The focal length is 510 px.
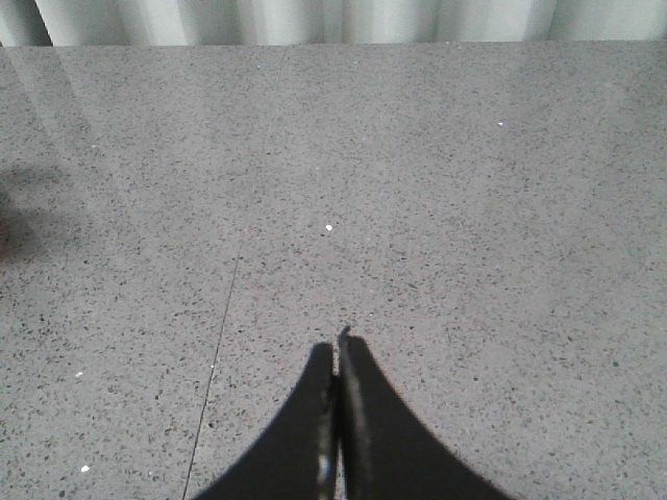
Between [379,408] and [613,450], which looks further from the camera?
[613,450]

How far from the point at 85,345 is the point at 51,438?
2.27 inches

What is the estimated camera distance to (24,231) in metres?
0.390

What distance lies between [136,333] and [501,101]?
38.9 centimetres

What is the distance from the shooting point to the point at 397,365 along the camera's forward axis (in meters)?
0.303

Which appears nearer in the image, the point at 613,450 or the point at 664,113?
the point at 613,450

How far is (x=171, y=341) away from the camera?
0.319m

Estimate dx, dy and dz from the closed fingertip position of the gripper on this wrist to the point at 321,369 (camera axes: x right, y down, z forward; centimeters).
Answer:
(-0.5, -0.7, -1.9)

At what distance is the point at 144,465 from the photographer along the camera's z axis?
26.7 cm

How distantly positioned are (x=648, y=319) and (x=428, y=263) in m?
0.138

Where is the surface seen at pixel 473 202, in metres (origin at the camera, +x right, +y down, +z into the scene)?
(0.112, -0.028, 0.401)

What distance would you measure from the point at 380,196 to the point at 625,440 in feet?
0.742

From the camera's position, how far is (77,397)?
0.295 m

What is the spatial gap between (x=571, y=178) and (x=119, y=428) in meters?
0.371

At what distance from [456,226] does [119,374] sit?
249mm

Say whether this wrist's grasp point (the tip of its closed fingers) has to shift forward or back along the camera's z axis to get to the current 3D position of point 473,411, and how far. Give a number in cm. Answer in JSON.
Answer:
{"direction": "forward", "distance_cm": 16.6}

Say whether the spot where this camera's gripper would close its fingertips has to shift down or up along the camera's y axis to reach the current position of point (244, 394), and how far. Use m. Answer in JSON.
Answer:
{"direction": "down", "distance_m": 0.057}

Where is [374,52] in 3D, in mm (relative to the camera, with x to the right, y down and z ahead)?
(50, -208, 579)

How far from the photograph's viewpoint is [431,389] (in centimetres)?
29.2

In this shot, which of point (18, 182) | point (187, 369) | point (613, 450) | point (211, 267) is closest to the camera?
point (613, 450)

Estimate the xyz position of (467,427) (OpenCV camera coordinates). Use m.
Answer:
(0.073, 0.102, 0.277)

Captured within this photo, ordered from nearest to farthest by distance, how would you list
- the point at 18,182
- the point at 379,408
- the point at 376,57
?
the point at 379,408, the point at 18,182, the point at 376,57

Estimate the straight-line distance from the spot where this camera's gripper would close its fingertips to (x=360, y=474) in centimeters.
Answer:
4.9

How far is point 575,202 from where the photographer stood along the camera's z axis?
0.398 metres

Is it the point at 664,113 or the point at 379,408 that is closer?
the point at 379,408

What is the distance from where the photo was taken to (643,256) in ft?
1.175

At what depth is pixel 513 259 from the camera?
14.11 inches
